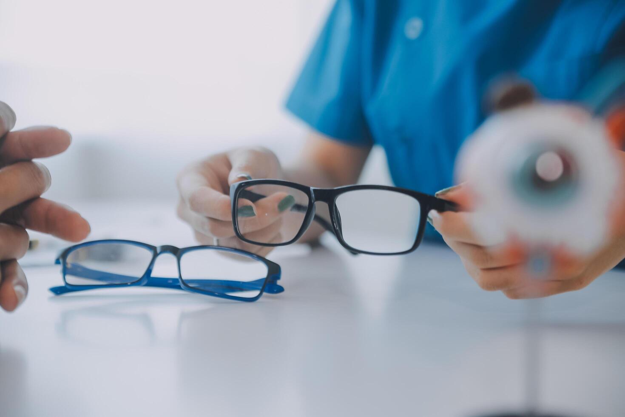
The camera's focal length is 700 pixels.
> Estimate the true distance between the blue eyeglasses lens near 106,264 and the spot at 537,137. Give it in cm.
30.0
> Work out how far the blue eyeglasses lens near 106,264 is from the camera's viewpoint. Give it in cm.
44.7
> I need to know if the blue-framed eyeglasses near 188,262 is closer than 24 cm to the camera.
no
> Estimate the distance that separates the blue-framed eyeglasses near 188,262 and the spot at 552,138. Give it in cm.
25.3
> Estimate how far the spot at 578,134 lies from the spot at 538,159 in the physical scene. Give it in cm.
1.6
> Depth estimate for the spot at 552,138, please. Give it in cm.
24.0
